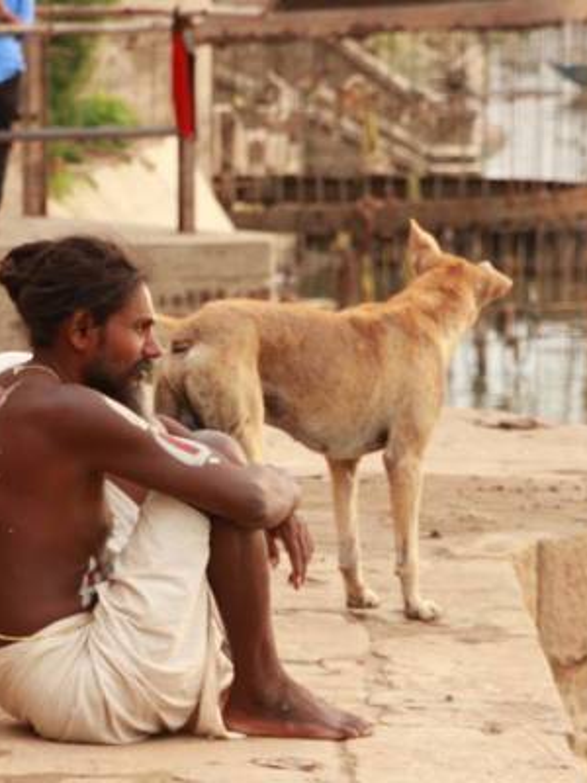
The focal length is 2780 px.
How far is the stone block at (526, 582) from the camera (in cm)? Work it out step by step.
Opposite edges: (527, 545), (534, 621)
True span ≈ 23.6 cm
Apparent span = √((534 - 527)² + (621 - 545)²) = 76 px
Depth = focal length · true span / apparent span = 2780 · 23.6 / 76 = 863.3 cm
